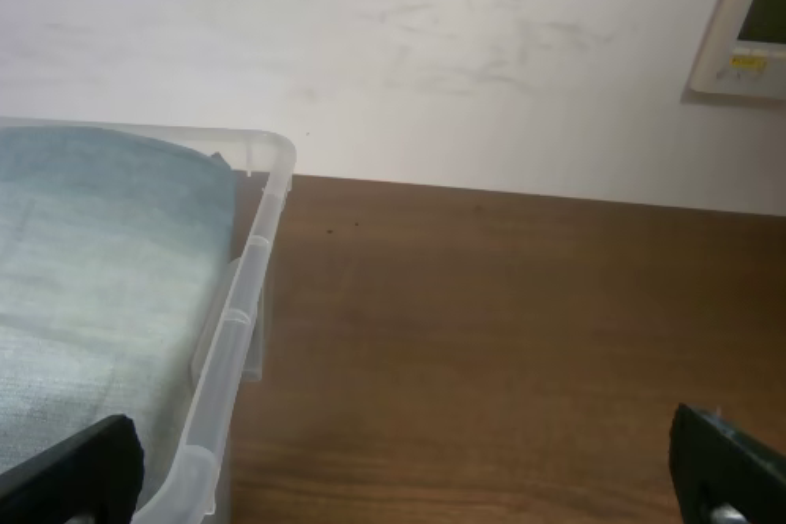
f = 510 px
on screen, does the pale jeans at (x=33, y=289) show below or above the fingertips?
In the camera image, the pale jeans at (x=33, y=289) is above the fingertips.

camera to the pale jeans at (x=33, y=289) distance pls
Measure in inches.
Its depth is about 7.9 in.

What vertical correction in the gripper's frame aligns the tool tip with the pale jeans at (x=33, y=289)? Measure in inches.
You'd move 1.0 in down.

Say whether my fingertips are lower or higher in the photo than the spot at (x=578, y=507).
The fingertips are higher in the photo.

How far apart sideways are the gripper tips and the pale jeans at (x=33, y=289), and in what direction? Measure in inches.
Just about 5.5 in left.

